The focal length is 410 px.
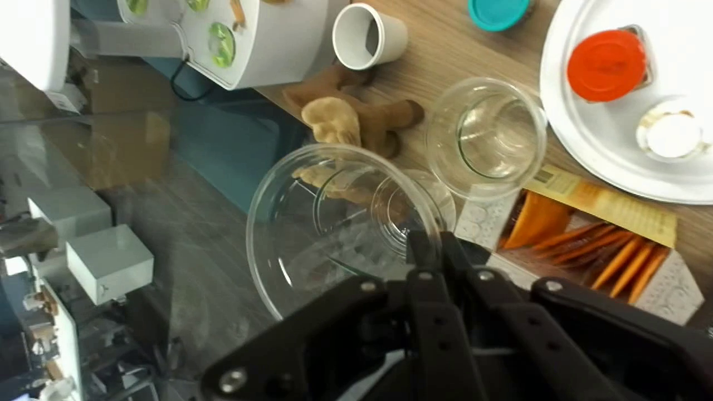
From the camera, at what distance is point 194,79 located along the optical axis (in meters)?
0.47

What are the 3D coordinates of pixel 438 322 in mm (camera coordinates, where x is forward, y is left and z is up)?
(97, -19, -28)

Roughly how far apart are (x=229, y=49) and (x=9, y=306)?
4.87 metres

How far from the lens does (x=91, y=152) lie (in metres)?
1.79

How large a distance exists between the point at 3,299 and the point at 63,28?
15.875ft

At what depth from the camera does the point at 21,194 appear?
3.78m

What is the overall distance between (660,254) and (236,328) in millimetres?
3108

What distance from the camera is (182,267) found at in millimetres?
3325

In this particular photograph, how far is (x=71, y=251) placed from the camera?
3481 millimetres

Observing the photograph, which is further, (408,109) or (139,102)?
(139,102)

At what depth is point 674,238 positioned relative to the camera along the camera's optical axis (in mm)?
297

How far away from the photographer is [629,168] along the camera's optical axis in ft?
1.13

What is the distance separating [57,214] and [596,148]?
14.248 feet

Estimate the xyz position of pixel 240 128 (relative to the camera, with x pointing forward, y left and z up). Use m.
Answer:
(1.711, 0.492, 0.313)

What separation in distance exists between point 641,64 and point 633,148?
0.404ft

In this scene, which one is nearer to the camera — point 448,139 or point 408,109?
point 448,139

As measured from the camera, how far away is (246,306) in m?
2.86

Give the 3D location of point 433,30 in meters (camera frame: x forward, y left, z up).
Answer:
(0.429, -0.079, 0.181)

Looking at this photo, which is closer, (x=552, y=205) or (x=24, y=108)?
(x=552, y=205)

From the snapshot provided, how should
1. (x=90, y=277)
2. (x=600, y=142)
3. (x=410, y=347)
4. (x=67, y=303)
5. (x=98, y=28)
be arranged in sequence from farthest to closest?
(x=67, y=303) > (x=90, y=277) > (x=98, y=28) > (x=600, y=142) > (x=410, y=347)

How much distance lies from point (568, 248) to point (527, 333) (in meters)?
0.28

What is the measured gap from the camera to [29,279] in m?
3.70

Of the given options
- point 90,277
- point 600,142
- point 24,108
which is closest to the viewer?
point 600,142
